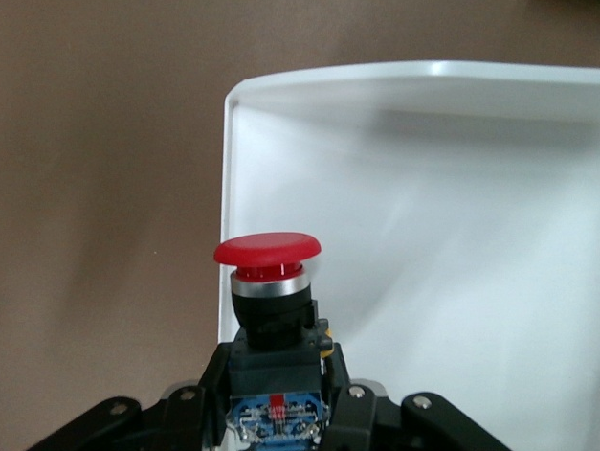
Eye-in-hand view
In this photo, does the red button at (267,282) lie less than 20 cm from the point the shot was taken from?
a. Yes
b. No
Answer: a.
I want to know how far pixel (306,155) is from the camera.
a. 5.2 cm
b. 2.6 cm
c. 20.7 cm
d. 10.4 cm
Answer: c.
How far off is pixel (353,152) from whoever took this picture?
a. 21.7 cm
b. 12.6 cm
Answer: a.
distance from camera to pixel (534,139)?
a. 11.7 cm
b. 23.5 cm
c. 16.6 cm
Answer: b.
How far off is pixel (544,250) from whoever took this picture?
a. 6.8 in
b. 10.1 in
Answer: b.
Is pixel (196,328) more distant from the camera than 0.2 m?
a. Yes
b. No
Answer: a.
